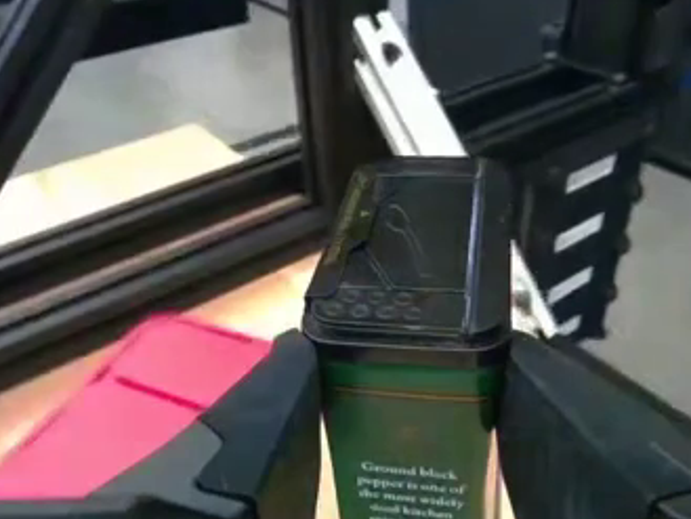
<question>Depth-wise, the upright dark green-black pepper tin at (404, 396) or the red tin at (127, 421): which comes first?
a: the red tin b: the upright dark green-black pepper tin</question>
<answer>b</answer>
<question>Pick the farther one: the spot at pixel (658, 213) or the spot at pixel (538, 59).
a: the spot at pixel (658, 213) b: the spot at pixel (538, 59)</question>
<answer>a</answer>
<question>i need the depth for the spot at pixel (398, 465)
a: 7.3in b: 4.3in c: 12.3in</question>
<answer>b</answer>
